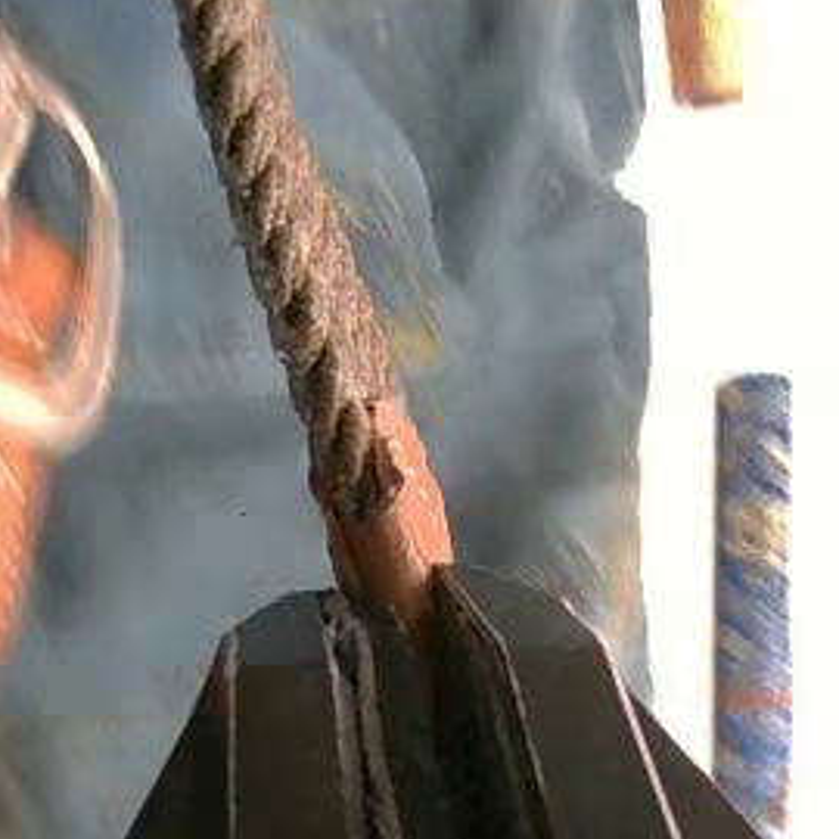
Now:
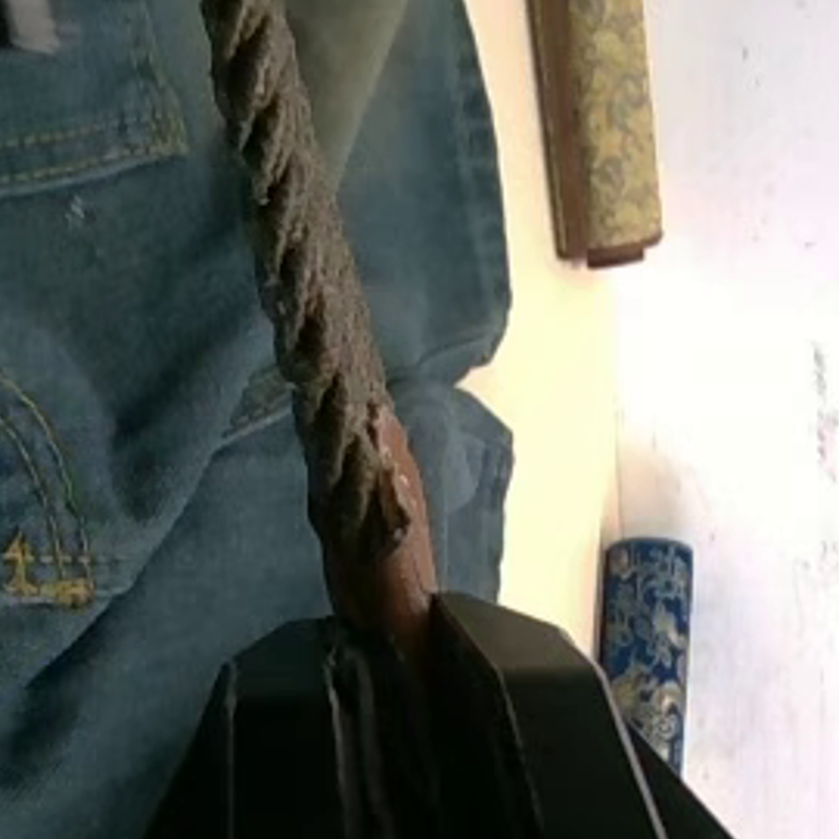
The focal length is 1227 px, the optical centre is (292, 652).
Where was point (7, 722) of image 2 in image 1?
hidden
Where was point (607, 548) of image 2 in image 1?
[720, 386]
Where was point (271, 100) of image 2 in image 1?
moved
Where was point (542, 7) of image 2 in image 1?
out of view
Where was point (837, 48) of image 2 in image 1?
out of view
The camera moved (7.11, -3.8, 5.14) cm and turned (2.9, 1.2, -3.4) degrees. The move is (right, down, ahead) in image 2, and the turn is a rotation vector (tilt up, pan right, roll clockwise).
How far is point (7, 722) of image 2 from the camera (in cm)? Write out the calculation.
In image 1: hidden, so can't triangulate
Depth by eye ≈ 22.7 cm
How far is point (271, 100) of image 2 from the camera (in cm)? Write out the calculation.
In image 1: it moved, so can't triangulate
Depth by eye ≈ 9.3 cm
